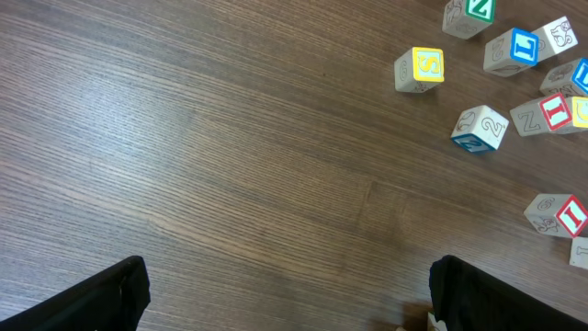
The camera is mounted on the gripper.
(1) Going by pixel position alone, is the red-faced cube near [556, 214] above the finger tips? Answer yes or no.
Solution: Yes.
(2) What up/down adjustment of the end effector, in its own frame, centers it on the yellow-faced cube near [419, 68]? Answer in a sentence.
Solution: On the wrist cam picture, the yellow-faced cube near [419, 68] is away from where the fingers aim, vertically, by 3.6 cm up.
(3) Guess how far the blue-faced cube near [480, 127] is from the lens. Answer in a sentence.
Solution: The distance between the lens and the blue-faced cube near [480, 127] is 26.0 cm.
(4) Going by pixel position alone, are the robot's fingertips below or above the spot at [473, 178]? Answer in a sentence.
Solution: The robot's fingertips appear below the spot at [473, 178] in the camera image.
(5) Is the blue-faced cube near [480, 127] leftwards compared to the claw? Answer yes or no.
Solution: no
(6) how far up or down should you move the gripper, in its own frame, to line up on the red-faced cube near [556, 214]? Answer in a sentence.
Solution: The TCP, moving up or down in the gripper's frame to center on the red-faced cube near [556, 214], needs to go 8.5 cm down.
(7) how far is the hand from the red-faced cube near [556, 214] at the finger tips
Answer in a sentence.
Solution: Right now, the red-faced cube near [556, 214] is 29.2 cm from the gripper tips.
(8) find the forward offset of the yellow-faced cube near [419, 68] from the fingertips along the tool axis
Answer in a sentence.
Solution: The forward offset of the yellow-faced cube near [419, 68] from the gripper's fingertips along the tool axis is 19.2 cm.
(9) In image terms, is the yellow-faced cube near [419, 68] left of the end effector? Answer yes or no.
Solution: no
